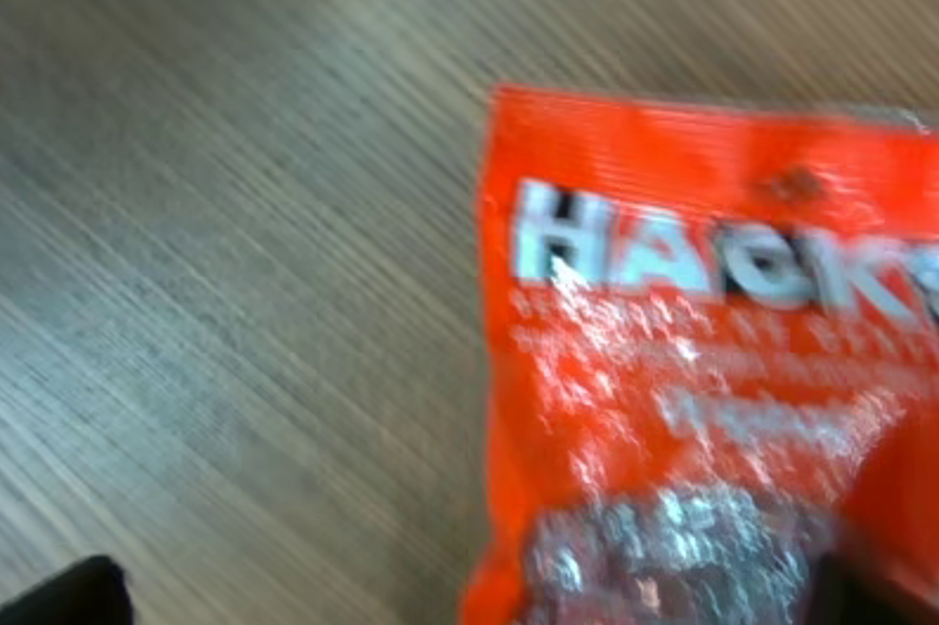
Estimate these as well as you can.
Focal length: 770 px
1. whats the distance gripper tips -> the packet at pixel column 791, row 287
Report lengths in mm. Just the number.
81
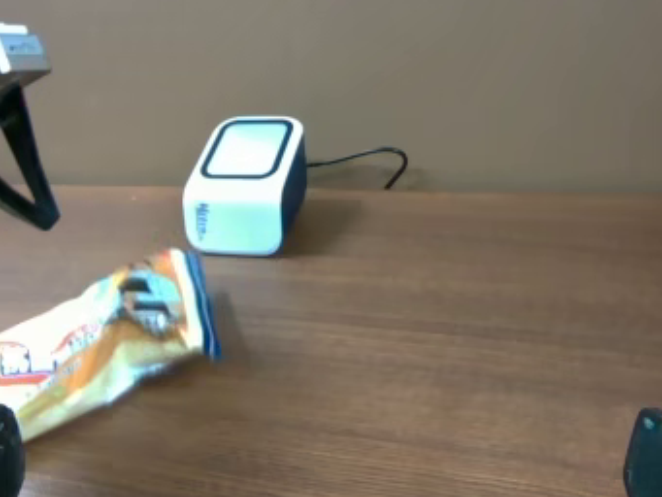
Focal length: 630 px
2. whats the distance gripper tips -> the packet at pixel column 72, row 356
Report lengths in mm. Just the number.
308
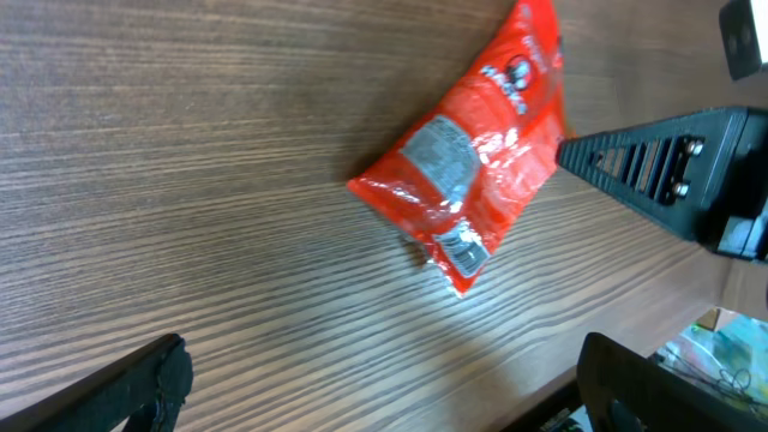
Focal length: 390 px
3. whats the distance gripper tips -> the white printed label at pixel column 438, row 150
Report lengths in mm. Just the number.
129
